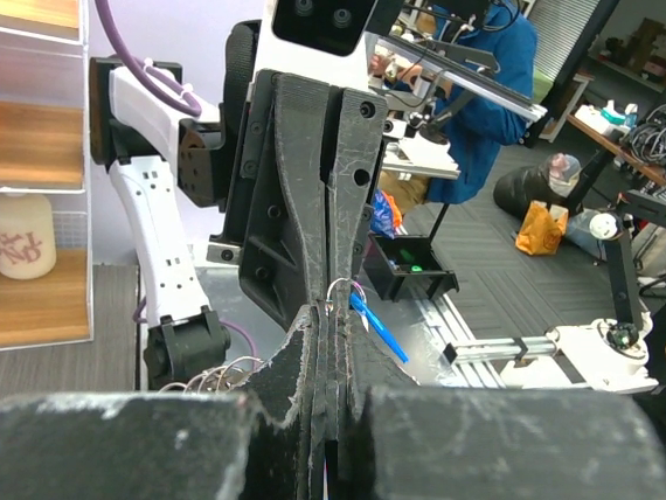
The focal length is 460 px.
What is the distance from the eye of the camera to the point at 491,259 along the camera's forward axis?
2.846m

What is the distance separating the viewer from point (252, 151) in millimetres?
213

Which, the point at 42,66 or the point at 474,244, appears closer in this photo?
the point at 42,66

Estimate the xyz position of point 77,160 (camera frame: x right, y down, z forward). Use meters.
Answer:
(-0.294, -0.103, 0.531)

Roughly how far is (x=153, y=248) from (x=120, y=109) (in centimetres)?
15.2

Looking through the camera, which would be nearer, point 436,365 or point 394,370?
point 394,370

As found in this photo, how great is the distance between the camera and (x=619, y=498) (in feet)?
0.097

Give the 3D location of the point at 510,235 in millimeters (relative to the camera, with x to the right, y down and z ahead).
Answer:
(1242, -102, 3200)

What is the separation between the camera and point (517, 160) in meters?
4.333

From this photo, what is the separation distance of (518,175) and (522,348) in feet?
9.448

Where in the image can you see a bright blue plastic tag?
(379, 327)

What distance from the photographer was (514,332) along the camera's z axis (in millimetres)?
2314

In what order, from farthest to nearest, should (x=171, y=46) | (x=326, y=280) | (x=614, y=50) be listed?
(x=614, y=50) > (x=171, y=46) > (x=326, y=280)

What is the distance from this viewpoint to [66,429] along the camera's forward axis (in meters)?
0.033

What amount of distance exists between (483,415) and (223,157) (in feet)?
1.022

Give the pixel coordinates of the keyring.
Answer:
(344, 290)

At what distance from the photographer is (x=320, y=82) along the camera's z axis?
203 millimetres

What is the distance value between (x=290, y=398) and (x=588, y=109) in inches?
127.40

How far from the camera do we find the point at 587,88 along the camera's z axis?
15.062ft
